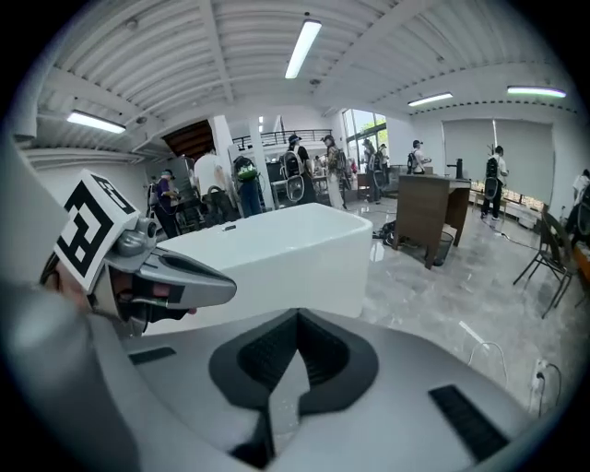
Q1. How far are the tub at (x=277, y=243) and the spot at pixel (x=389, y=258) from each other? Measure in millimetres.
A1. Roughly 1067 millimetres

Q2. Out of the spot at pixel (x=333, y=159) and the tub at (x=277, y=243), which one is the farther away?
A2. The spot at pixel (x=333, y=159)

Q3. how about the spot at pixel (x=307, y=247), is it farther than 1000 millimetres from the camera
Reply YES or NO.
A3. NO

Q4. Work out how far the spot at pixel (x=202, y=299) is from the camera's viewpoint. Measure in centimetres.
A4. Roughly 11.2 centimetres

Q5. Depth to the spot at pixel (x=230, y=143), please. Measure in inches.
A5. Roughly 131.1 inches

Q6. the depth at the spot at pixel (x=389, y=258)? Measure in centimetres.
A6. Roughly 121.2 centimetres

